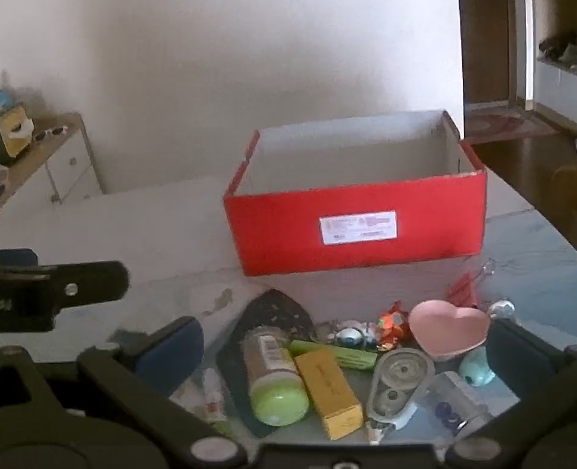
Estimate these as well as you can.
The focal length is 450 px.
camera depth of pixel (x=475, y=88) ... 9 ft
nearest pick (pixel (x=396, y=48), pixel (x=395, y=351)) ... pixel (x=395, y=351)
distance from pixel (x=263, y=354) to pixel (x=421, y=83) ... 4 ft
farther item, pixel (x=458, y=120) vs pixel (x=263, y=354) ... pixel (x=458, y=120)
pixel (x=63, y=88) distance from lens ... 4 ft
range to pixel (x=421, y=83) ... 4 ft
true distance pixel (x=395, y=351) to pixel (x=458, y=120) ... 4 ft
